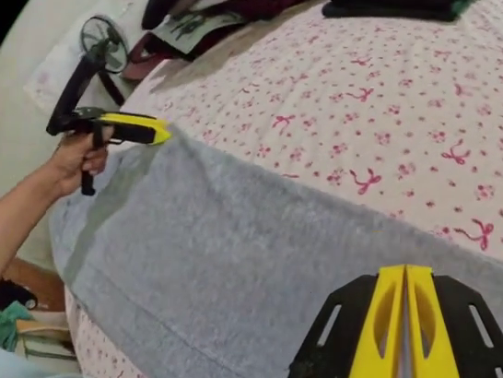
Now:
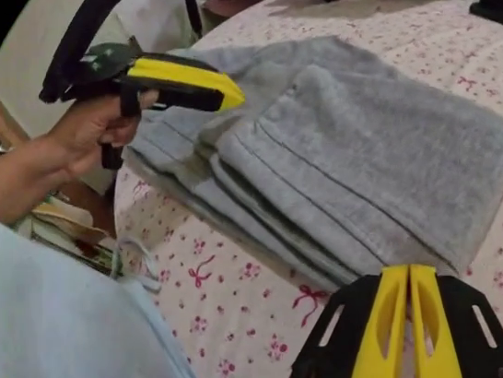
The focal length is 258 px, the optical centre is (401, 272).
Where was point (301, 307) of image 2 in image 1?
out of view
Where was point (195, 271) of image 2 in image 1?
out of view
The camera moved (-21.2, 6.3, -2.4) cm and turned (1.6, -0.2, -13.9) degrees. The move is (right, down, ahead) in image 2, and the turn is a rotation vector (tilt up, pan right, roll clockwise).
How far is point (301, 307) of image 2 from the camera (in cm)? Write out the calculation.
Match in image 1: out of view, so can't triangulate
Depth ≈ 22.7 cm
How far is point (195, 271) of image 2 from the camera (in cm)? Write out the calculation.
Match in image 1: out of view, so can't triangulate
Depth ≈ 23.5 cm
